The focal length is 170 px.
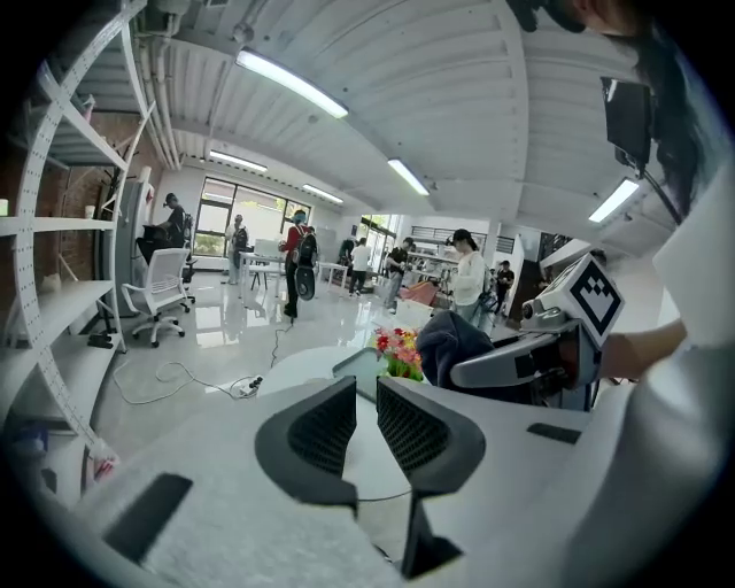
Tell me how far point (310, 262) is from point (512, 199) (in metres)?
3.468

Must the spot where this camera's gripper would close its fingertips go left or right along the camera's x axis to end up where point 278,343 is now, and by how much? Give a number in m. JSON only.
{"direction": "left", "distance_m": 0.917}

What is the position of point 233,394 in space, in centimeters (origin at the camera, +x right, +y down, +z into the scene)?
(-88.5, 67.5, 88.8)

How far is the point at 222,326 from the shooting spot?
1581 millimetres

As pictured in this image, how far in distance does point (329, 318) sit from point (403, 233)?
322.1 cm

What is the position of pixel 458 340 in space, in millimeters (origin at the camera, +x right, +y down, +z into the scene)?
(86, 45, 151)

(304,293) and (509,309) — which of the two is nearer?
(304,293)

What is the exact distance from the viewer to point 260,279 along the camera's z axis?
3407 millimetres

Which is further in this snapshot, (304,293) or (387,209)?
(387,209)

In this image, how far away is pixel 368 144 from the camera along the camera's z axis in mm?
1940

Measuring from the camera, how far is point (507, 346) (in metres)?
0.132

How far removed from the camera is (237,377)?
1042mm

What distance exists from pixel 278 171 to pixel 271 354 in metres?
4.011

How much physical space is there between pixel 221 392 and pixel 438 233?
187.86 inches

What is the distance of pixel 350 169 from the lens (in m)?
2.976

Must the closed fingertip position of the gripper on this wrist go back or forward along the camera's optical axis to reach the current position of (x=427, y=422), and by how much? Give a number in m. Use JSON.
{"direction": "back", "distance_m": 0.049}

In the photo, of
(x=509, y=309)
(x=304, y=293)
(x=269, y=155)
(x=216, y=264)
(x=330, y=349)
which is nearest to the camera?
(x=330, y=349)

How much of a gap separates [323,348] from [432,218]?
454.0 cm

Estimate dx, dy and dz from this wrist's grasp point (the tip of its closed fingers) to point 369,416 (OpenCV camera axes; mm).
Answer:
(-4, 223, 232)

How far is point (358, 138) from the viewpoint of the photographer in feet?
6.641

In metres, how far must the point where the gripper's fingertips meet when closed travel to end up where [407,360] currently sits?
0.252

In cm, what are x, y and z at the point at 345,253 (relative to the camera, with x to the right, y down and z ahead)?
(-64.6, -114.1, 491.9)

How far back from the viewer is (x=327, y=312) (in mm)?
2808

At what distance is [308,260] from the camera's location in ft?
6.801

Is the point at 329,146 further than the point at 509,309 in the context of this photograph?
No

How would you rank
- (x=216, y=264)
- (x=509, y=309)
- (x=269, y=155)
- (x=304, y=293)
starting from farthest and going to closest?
(x=509, y=309)
(x=216, y=264)
(x=269, y=155)
(x=304, y=293)

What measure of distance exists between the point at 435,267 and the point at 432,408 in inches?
156.14
